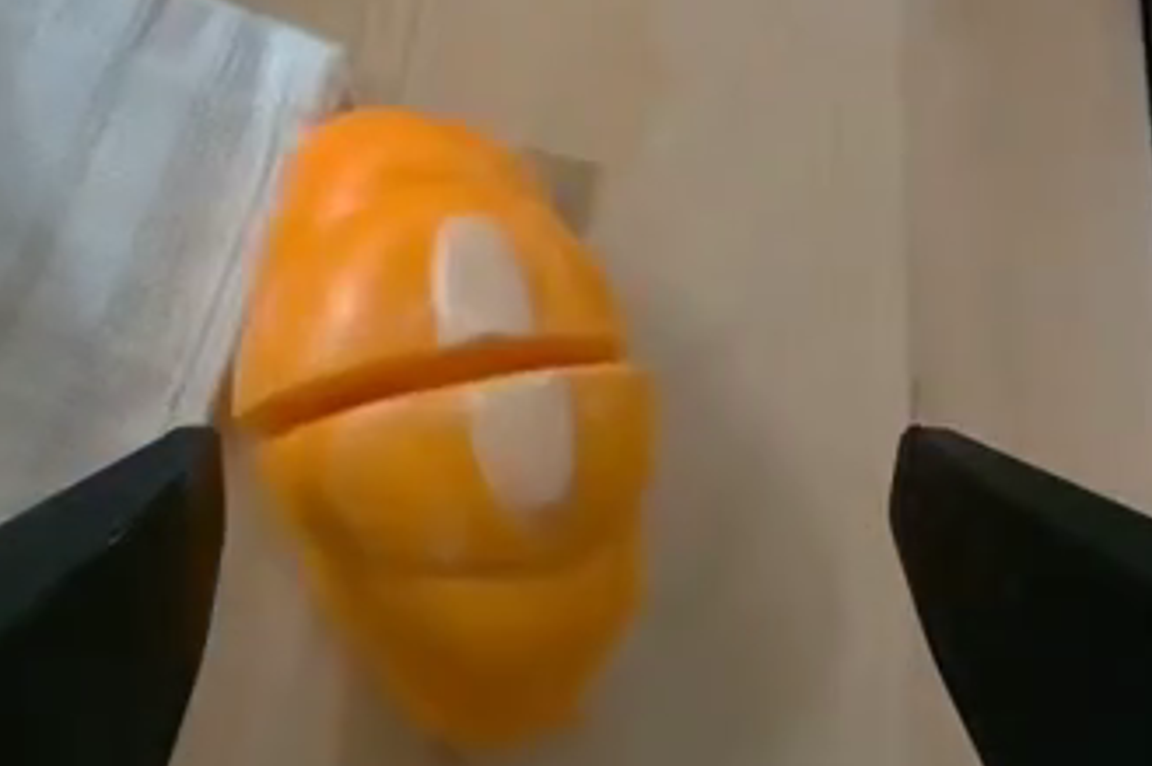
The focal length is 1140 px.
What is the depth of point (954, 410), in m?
0.17
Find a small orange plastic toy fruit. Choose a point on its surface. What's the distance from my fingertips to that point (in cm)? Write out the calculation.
Where the fingertips would meet: pixel (585, 488), depth ≈ 11.0 cm
Small orange plastic toy fruit: pixel (439, 383), depth ≈ 11.2 cm
Forward = object depth − fingertip depth = 11.2 − 11.0 = 0.2 cm
Right of the fingertips ≈ -1.4 cm
Down from the fingertips ≈ -1.0 cm
Straight-line distance = √(forward² + right² + down²) = √(0.2² + (-1.4)² + (-1.0)²) = 1.7 cm
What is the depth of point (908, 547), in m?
0.11
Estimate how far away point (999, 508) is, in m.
0.09
